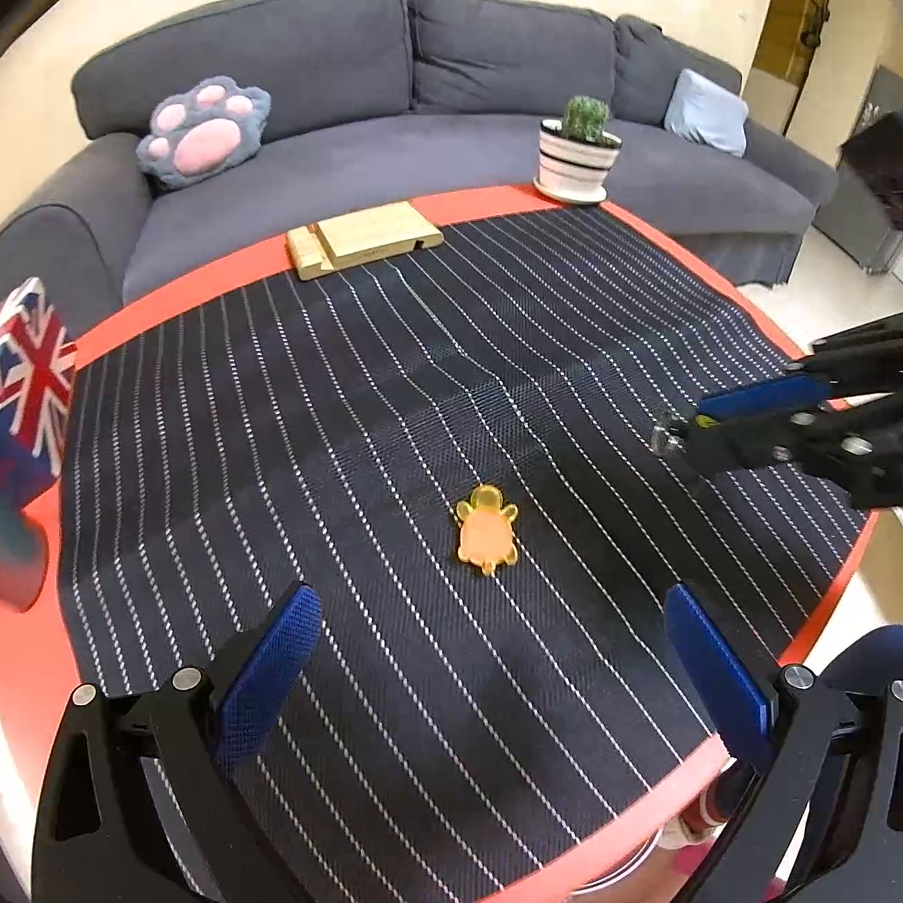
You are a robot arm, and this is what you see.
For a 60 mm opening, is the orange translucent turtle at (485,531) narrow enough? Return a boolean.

True

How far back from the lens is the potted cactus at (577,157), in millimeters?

Roughly 360 mm from the viewpoint.

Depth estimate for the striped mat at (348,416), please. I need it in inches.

8.8 in or so.

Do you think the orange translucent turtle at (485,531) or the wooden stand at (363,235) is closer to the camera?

Closer: the orange translucent turtle

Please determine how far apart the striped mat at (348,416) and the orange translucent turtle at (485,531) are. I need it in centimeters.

The distance is about 10.1 cm.

